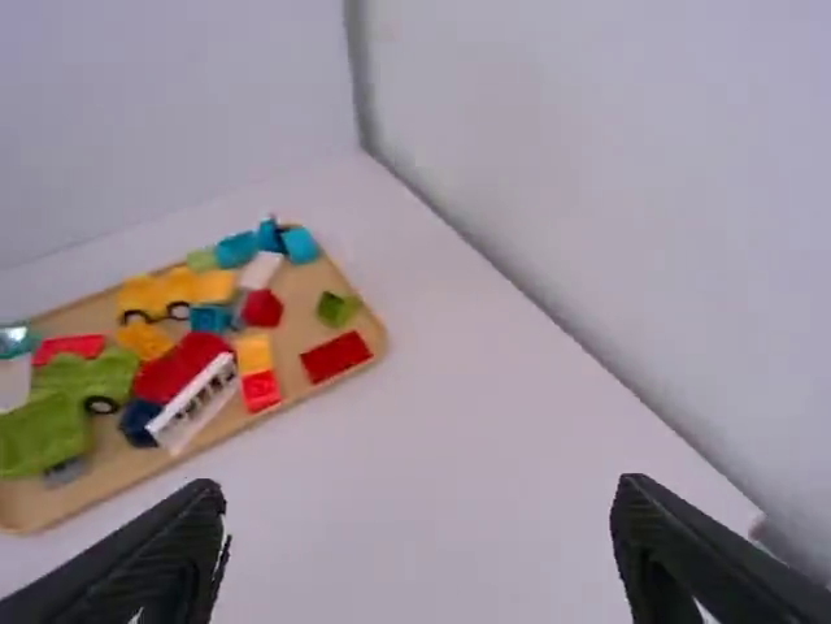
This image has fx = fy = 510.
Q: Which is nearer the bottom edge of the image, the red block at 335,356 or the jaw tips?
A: the jaw tips
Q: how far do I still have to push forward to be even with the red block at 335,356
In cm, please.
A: 37.6 cm
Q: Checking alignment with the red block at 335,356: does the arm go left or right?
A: left
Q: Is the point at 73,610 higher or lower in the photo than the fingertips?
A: lower
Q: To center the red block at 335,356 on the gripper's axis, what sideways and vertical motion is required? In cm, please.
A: left by 8.5 cm, down by 18.7 cm
